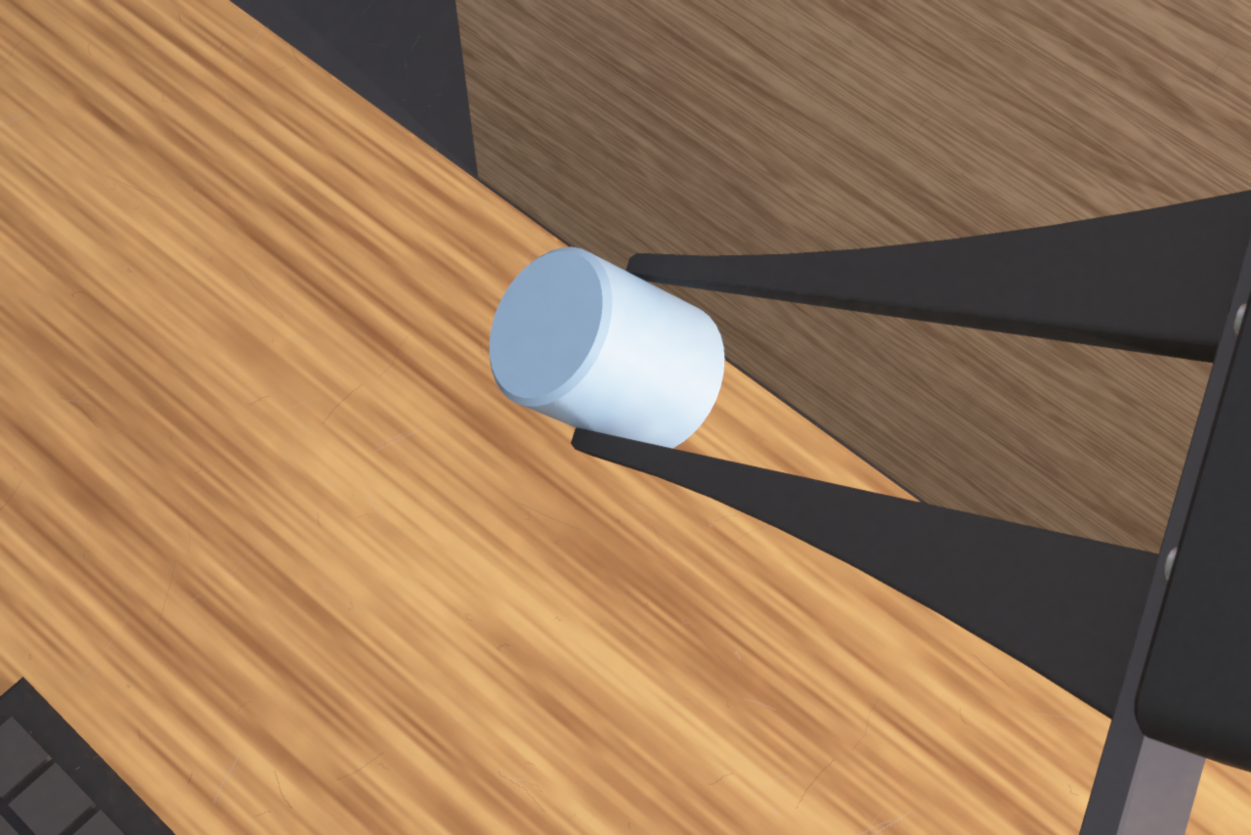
1. which of point 1244,259 and the cylinder @ 605,350 does the camera see from farther away
The cylinder @ 605,350
2. does point 993,466 sit further than 2000 millimeters away from the lens
No
3. At what distance from the camera does point 978,225 appear?
1020 millimeters
4. how far is point 993,466 from the cylinder @ 605,350 in real life
893 millimeters
5. What distance separates point 34,768 from point 1244,259?
366 millimeters
6. Give the depth of point 83,389 relative to the camera.
586 millimeters
